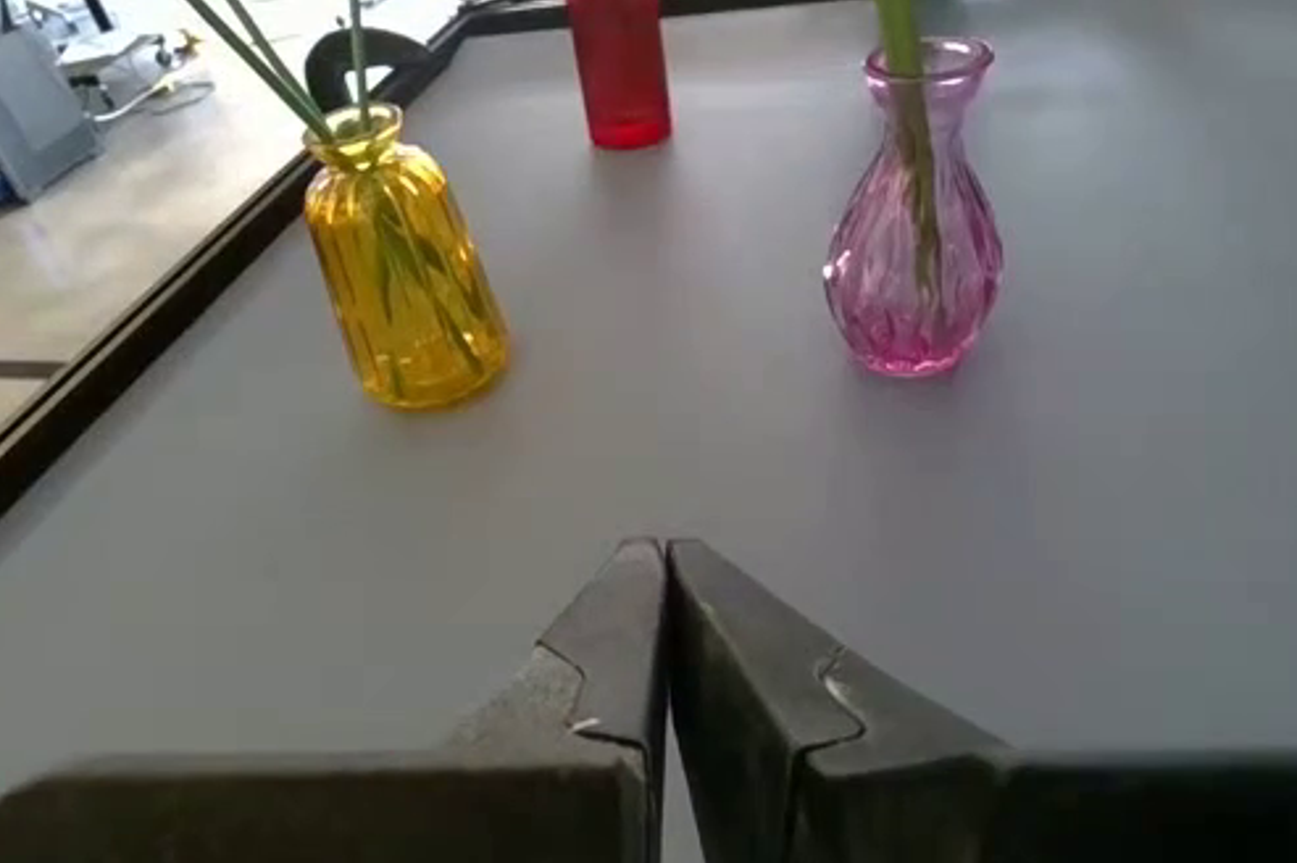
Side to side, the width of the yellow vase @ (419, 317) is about 6 centimeters.
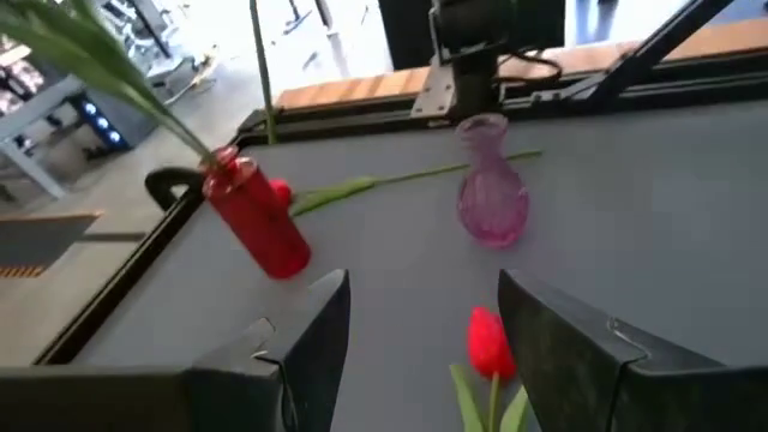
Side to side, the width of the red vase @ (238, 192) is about 5 centimeters.
